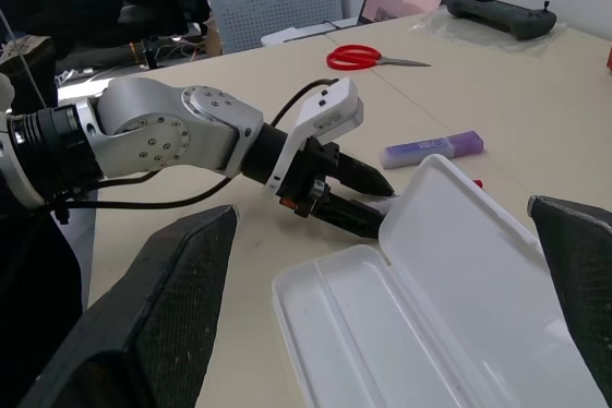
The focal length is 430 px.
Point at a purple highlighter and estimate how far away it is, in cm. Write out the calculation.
Location: (466, 143)
Edges: (381, 160), (483, 140)
Apparent size = √((483 − 381)² + (160 − 140)²) = 104 px
Real size ≈ 11.4 cm
Distance = focal length × real size / apparent size = 430 × 11.4 / 104 = 47.1 cm
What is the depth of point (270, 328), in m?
0.303
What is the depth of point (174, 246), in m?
0.074
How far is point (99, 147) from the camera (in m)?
0.290
